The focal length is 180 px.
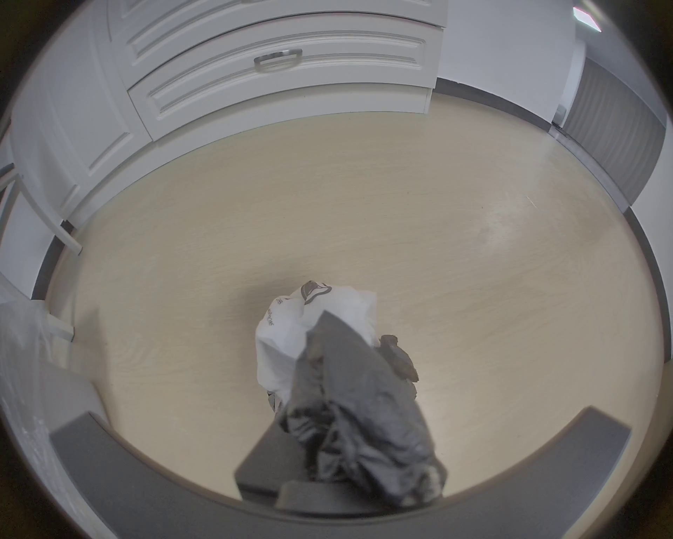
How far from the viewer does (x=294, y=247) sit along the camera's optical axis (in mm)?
178

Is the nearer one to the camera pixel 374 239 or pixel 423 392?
pixel 423 392

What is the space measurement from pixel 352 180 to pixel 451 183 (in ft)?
0.484

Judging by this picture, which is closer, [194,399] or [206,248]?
[194,399]

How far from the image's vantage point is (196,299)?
0.154 metres

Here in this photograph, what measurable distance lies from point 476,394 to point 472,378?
0.047ft

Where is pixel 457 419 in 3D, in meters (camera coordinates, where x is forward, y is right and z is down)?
(0.096, 0.090, 0.111)

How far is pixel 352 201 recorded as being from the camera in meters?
0.207

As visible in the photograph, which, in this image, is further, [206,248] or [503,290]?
[206,248]

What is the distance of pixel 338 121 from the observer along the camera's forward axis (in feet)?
1.183

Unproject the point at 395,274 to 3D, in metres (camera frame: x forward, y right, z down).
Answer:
(0.157, 0.052, 0.004)

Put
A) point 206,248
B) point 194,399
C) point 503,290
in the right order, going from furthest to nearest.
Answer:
1. point 206,248
2. point 503,290
3. point 194,399

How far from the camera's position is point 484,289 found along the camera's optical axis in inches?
5.67

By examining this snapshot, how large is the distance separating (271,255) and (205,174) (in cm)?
28.3

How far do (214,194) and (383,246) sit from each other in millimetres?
266

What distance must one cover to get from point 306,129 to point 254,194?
0.809 ft

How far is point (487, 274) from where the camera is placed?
15.1 cm

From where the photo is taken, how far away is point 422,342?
0.418ft

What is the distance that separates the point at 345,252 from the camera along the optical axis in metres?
0.171

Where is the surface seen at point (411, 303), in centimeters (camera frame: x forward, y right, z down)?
(14.3, 6.2, 2.8)

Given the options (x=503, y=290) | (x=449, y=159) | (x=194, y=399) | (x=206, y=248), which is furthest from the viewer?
(x=449, y=159)

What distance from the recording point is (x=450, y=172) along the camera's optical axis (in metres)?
0.240

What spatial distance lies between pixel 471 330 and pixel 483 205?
0.181m
